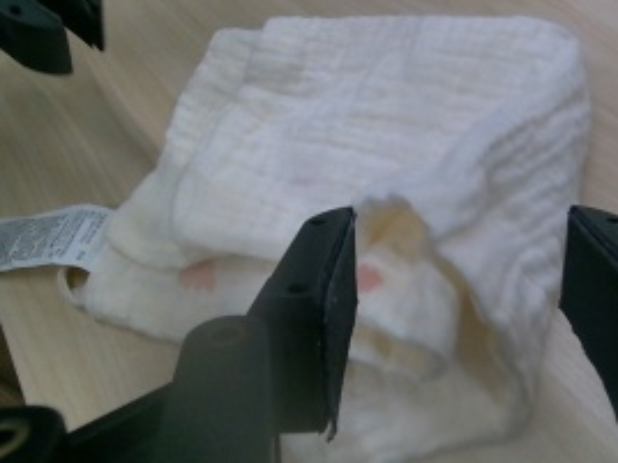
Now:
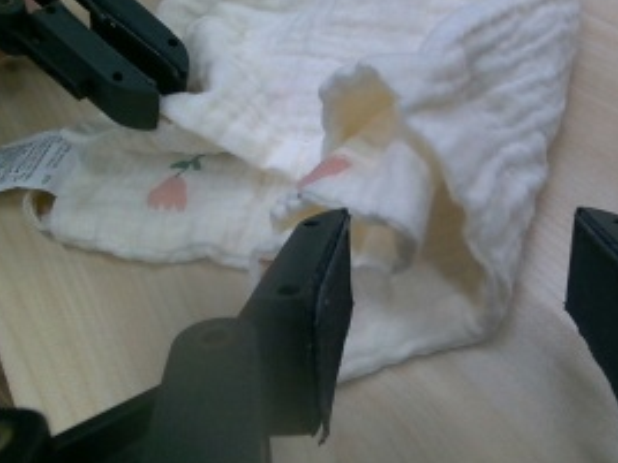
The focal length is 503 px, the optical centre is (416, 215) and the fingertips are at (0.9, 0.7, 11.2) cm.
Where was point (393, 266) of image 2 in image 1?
[421, 375]
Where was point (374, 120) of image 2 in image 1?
[398, 223]
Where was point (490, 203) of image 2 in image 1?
[513, 321]
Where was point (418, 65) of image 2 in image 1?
[446, 195]
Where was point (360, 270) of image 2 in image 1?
[390, 375]
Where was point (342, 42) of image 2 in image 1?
[363, 134]
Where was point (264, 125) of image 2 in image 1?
[287, 215]
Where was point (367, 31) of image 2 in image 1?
[388, 124]
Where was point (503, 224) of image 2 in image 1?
[525, 334]
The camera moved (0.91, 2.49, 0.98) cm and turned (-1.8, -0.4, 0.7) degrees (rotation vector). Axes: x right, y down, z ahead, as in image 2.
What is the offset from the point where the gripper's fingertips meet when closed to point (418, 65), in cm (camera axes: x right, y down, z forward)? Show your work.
In image 1: (446, 195)
Lens distortion: small
With the camera's turn undone = (446, 195) rotated by (1.8, 0.4, -0.7) degrees = (449, 179)
Shift in y = 179 - 65 = 114 px
Pixels from centre = 179 - 215 = -36 px
Depth = (focal length * move down - pixels from centre * move ahead) / shift = (503 * 2.49 - (-36) * 0.98) / 114 = (1252.47 - (-35.28)) / 114 = 1287.75 / 114 = 11.3 cm
Right of the camera = (x - centre x) * depth / focal length = (418 - 416) * 11.3 / 503 = 0.0 cm
Down from the camera = (y - centre y) * depth / focal length = (65 - 215) * 11.3 / 503 = -3.4 cm
From the fingertips = (right, down, depth) - fingertips = (0.0, -3.4, 11.3) - (0.9, 0.7, 11.2) = (-0.9, -4.1, 0.1) cm
Is that point where the fingertips would close? no
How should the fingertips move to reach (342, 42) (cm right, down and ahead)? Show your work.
In image 1: (363, 134)
Lens distortion: small
With the camera's turn undone = (363, 134) rotated by (1.8, 0.4, -0.7) degrees = (365, 118)
Shift in y = 118 - 42 = 76 px
Pixels from centre = 118 - 215 = -97 px
Depth = (focal length * move down - pixels from centre * move ahead) / shift = (503 * 2.49 - (-97) * 0.98) / 76 = (1252.47 - (-95.06)) / 76 = 1347.53 / 76 = 17.7 cm
Right of the camera = (x - centre x) * depth / focal length = (342 - 416) * 17.7 / 503 = -2.6 cm
Down from the camera = (y - centre y) * depth / focal length = (42 - 215) * 17.7 / 503 = -6.1 cm
From the fingertips = (right, down, depth) - fingertips = (-2.6, -6.1, 17.7) - (0.9, 0.7, 11.2) = (-3.5, -6.8, 6.5) cm
Is that point where the fingertips would close? no
